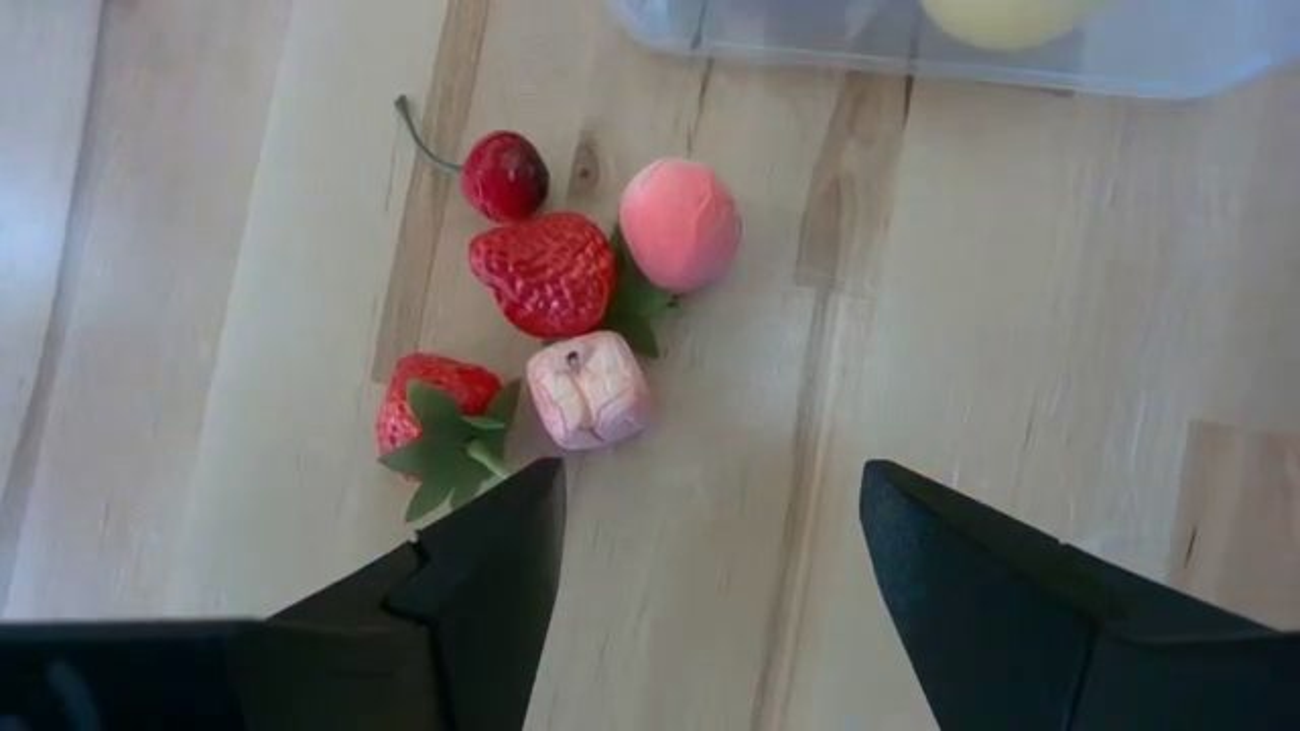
Does the peach-pink ball measure less than 1 centimeter in width? Reply YES or NO. NO.
Based on the image, is the red strawberry near [543, 256] less than 7 centimeters across? Reply YES or NO. YES.
Relative to the peach-pink ball near [679, 220], how far left/right, up/down and forward/back is the red strawberry near [543, 256], using the camera's directions? In centimeters, please. Left: 3.1 centimeters, down: 0.9 centimeters, back: 0.4 centimeters.
